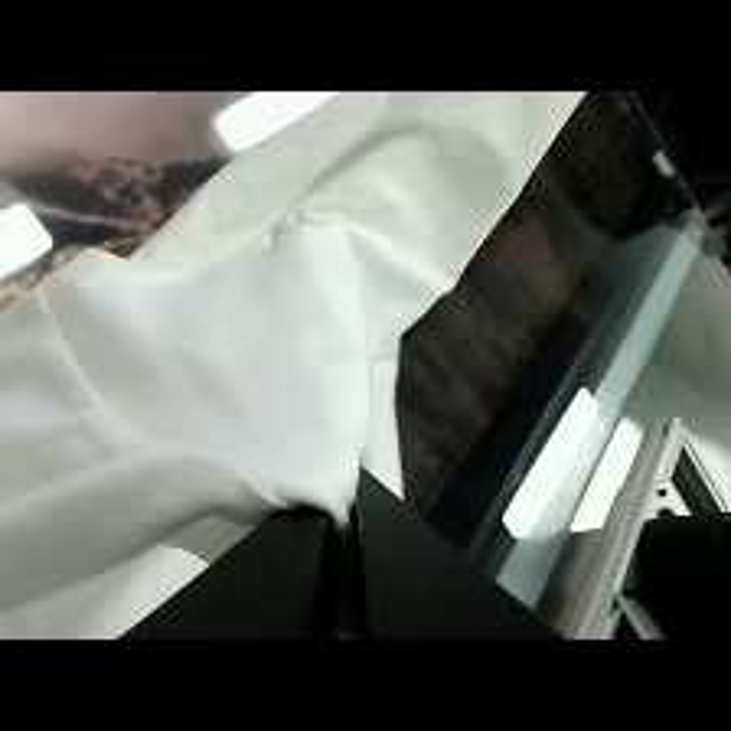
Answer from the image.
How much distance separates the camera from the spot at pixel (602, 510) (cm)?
70.2
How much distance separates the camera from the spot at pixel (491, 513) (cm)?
60.3
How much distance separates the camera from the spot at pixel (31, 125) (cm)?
42.6
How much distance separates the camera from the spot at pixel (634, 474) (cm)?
74.9
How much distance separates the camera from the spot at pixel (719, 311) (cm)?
98.7
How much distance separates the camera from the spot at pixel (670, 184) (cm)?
98.5
